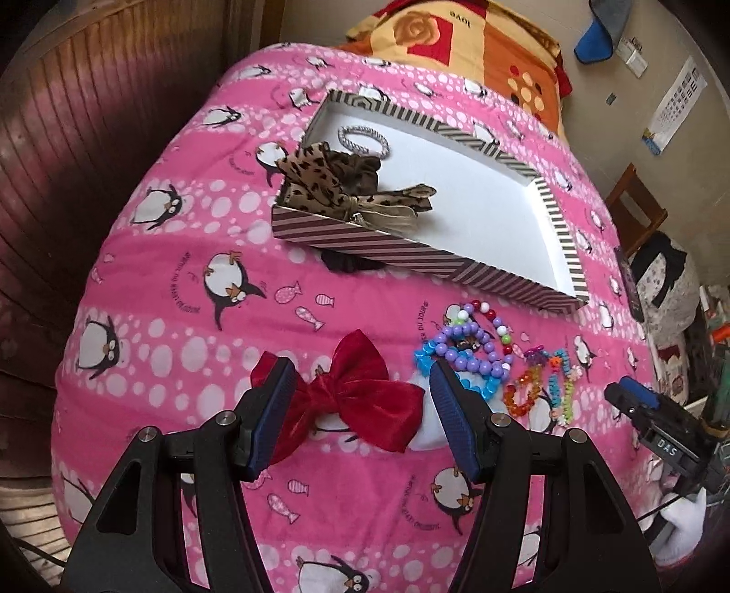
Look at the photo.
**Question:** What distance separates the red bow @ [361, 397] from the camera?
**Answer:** 16.1 centimetres

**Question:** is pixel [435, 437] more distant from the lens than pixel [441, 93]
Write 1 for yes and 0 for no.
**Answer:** 0

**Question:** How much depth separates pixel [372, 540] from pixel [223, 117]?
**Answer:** 10.7 centimetres

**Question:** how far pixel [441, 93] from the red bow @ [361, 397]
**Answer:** 50.2 centimetres

